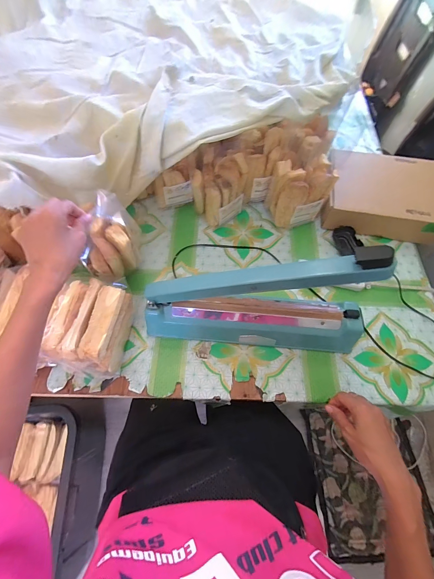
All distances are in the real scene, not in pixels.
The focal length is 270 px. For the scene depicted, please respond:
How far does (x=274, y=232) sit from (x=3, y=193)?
52.5 cm

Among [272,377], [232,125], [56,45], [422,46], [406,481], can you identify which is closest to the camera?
[406,481]

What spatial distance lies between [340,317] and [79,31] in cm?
81.2

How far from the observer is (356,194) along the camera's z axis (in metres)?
0.612

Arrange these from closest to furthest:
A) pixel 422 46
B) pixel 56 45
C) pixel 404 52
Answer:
pixel 56 45 → pixel 422 46 → pixel 404 52

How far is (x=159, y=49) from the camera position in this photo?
1.835 ft

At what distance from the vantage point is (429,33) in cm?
94.2

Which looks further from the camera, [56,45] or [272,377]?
[56,45]

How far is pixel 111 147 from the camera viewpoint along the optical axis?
18.76 inches

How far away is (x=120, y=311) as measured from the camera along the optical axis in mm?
468

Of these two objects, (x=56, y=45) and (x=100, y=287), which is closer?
(x=100, y=287)

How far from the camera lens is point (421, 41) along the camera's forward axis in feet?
3.204

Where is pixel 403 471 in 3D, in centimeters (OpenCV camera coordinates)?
(23.5, 22.8, 33.9)

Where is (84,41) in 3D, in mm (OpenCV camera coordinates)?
(-283, -528, 574)

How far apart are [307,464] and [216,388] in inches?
8.32

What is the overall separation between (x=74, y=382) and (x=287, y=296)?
1.485ft

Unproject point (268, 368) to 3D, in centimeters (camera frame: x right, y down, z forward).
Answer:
(9.8, 14.8, 50.9)

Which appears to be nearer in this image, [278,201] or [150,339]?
[150,339]

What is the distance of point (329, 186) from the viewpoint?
1.882 feet

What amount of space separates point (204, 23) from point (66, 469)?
109.2 cm

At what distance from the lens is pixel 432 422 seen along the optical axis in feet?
2.965

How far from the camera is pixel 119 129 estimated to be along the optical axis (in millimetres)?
469

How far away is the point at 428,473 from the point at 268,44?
1.364 m
